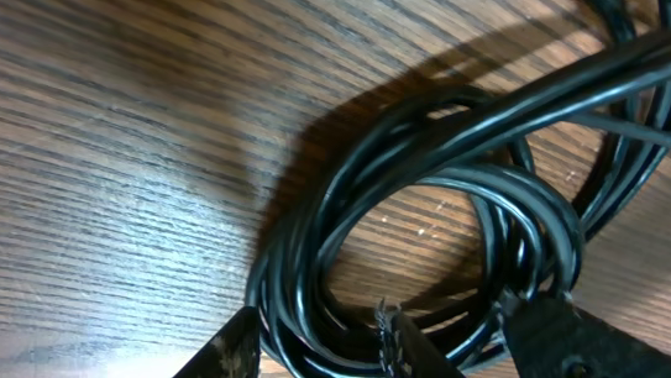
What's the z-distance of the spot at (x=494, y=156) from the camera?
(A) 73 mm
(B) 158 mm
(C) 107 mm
(C)
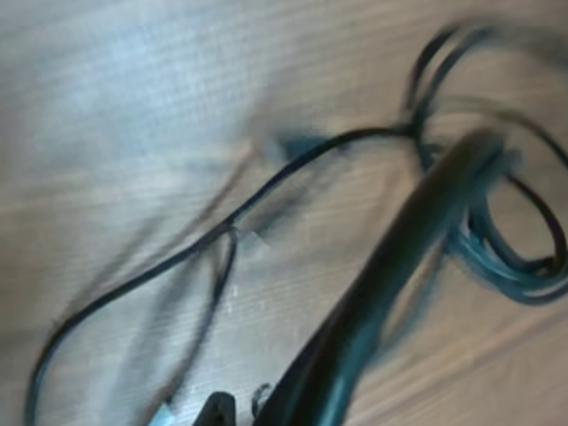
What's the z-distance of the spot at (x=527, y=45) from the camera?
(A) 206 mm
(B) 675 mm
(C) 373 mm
(C)
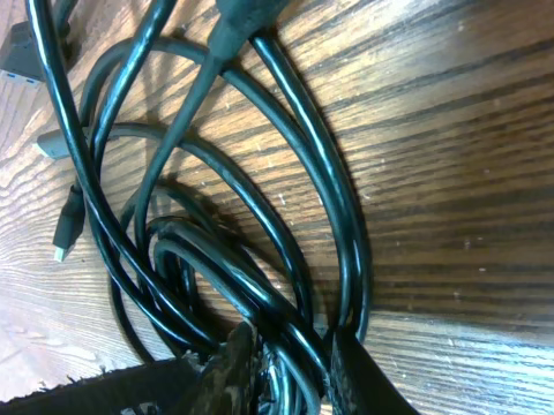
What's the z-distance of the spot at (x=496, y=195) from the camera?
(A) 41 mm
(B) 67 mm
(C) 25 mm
(B)
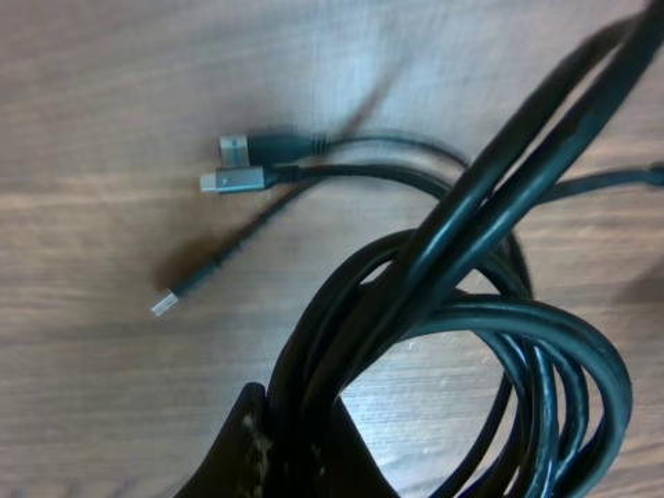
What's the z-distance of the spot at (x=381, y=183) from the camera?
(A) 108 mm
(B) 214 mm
(B)
